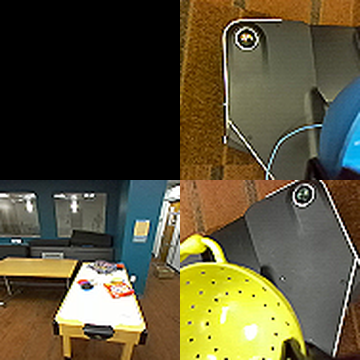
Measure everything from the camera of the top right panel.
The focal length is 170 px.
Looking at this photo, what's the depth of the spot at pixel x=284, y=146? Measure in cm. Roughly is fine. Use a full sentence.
The spot at pixel x=284, y=146 sits 39 cm from the camera.
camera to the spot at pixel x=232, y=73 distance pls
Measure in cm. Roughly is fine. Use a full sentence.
Along the camera's viewing axis, the spot at pixel x=232, y=73 is 42 cm out.
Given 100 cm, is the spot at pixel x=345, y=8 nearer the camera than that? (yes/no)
yes
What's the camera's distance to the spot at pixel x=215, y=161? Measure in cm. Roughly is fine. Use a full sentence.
The camera sees the spot at pixel x=215, y=161 at a depth of 70 cm.
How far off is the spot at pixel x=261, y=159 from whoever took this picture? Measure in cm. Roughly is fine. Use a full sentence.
The range from the camera to the spot at pixel x=261, y=159 is 39 cm.
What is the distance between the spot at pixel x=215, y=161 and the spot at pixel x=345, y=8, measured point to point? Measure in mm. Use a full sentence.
The straight-line distance between the spot at pixel x=215, y=161 and the spot at pixel x=345, y=8 is 886 mm.
